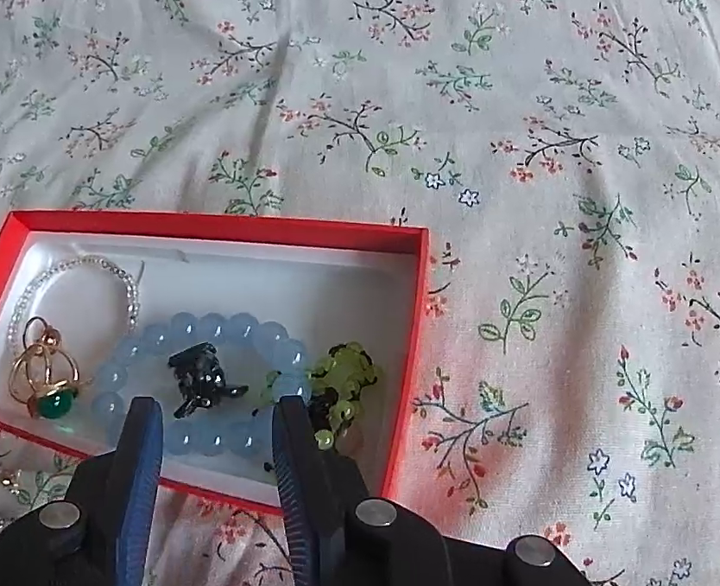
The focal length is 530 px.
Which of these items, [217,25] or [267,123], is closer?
[267,123]

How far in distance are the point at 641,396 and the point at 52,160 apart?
34.8 centimetres

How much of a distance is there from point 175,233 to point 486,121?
17.1 centimetres

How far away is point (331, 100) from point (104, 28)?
0.694 feet

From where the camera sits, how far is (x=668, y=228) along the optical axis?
0.223 meters

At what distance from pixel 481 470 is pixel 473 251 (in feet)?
0.299

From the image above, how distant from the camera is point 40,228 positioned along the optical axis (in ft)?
0.669

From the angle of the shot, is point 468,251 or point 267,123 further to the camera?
point 267,123

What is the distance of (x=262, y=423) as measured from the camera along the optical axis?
15.8 centimetres

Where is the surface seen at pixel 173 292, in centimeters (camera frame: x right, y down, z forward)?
(-7.0, 0.0, 19.2)

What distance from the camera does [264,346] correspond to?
170 mm

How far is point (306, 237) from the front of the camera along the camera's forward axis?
0.179 metres

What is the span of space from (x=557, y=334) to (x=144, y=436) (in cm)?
16.7

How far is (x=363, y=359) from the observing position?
0.548 ft

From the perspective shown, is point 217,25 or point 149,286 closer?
point 149,286

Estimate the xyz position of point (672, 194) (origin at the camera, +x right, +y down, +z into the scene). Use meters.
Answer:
(0.162, -0.046, 0.231)

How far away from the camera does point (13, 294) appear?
195 millimetres

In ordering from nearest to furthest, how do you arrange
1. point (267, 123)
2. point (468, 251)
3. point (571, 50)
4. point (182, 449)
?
point (182, 449) < point (468, 251) < point (267, 123) < point (571, 50)

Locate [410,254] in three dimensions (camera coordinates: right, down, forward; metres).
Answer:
(0.017, -0.012, 0.175)

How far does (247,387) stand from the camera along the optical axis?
0.557 feet

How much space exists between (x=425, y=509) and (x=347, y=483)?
0.105 metres

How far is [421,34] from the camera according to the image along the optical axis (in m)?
0.320

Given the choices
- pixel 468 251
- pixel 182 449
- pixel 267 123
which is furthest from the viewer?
pixel 267 123
